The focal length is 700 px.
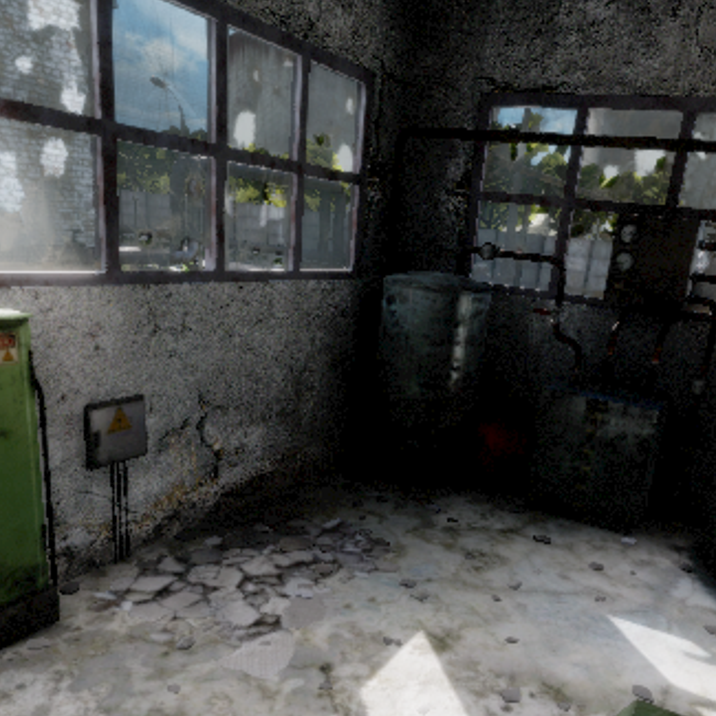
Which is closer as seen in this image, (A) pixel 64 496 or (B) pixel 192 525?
(A) pixel 64 496

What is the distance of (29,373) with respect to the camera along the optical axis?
536 cm

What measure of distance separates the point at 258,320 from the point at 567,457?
407 centimetres

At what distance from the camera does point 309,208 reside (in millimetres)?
54051

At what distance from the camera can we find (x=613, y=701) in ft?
16.4

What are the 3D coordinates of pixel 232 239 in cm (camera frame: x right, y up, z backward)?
(-850, 773, -5227)

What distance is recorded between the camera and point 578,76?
9104mm

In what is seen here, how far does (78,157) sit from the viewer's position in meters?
33.9

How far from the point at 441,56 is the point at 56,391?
22.4 feet

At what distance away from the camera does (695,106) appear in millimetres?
8458

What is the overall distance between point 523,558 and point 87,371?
4.75 metres

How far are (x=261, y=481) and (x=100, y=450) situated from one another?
253 cm

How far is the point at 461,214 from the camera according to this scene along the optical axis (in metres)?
10.1

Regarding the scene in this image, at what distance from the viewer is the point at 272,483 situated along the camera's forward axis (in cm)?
884

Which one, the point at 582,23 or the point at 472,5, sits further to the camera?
the point at 472,5

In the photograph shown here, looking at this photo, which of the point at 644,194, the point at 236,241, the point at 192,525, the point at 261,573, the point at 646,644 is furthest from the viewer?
the point at 236,241

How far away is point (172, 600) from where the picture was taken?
6160mm

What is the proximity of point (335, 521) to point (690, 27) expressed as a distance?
22.8ft

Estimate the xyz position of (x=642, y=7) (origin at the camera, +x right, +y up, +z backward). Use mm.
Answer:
(3347, 3972, -8660)

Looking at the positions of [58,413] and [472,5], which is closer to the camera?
[58,413]

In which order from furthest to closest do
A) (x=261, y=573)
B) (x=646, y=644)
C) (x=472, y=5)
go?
1. (x=472, y=5)
2. (x=261, y=573)
3. (x=646, y=644)

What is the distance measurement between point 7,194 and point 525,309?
27610 mm

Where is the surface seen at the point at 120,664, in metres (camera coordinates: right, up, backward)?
(-1.79, -2.35, -5.22)
